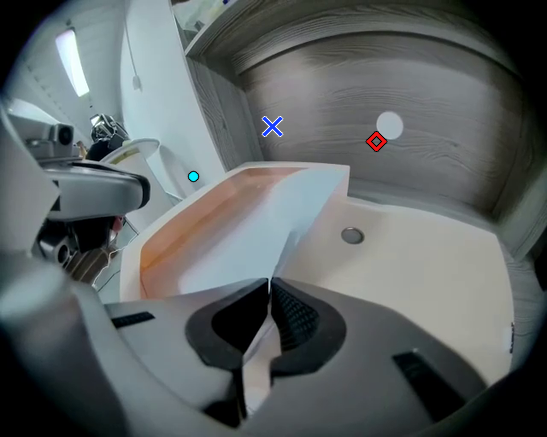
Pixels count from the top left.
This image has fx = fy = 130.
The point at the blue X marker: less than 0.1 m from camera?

No

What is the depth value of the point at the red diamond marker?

Roughly 0.182 m from the viewpoint.

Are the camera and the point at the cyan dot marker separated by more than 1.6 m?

No

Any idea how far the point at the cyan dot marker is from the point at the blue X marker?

About 0.735 m.

